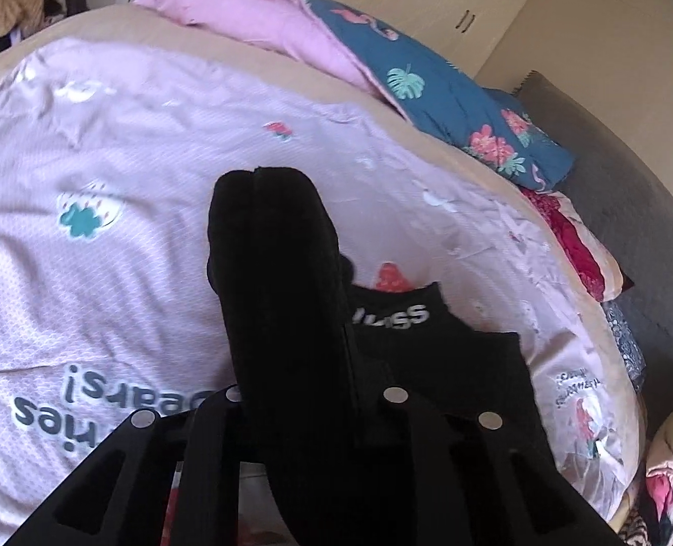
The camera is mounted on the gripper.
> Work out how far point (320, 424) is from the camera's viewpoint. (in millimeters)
Roughly 76mm.
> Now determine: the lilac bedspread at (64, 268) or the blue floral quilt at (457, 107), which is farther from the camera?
The blue floral quilt.
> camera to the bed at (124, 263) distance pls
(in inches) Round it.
Roughly 8in.
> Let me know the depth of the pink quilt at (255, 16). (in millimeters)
Roughly 674mm.
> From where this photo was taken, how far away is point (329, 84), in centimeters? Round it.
Roughly 74cm.
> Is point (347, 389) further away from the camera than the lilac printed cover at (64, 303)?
No.
